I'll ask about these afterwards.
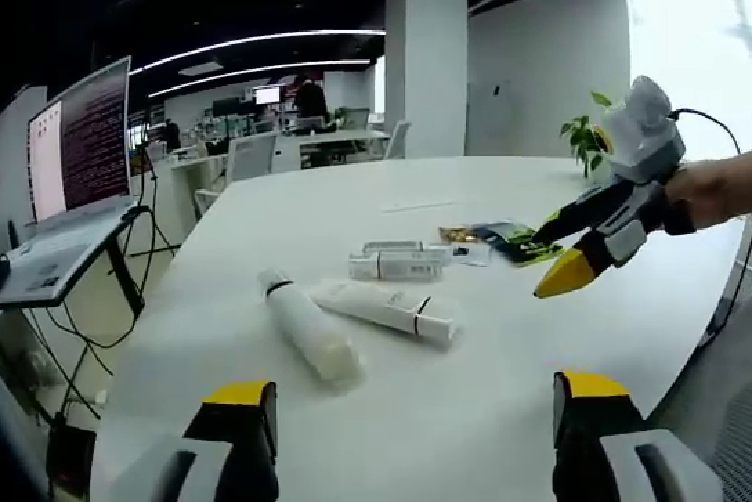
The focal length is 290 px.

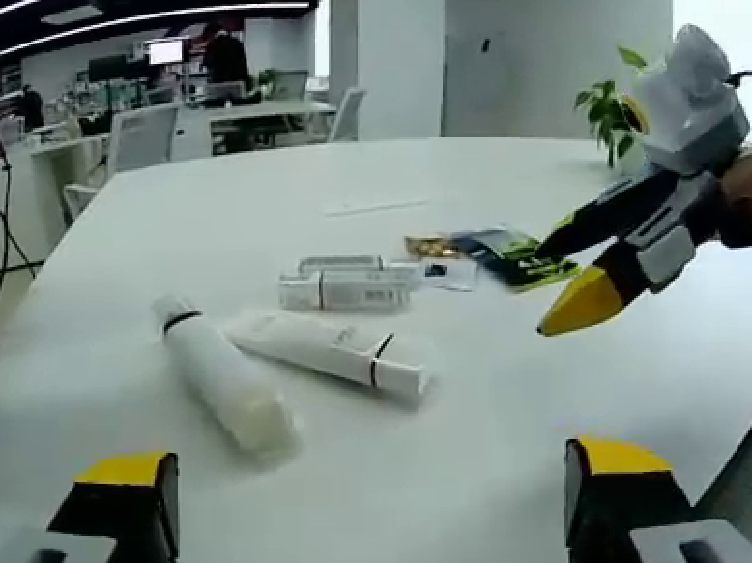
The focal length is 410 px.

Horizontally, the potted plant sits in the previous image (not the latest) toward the right.
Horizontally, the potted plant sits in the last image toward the right.
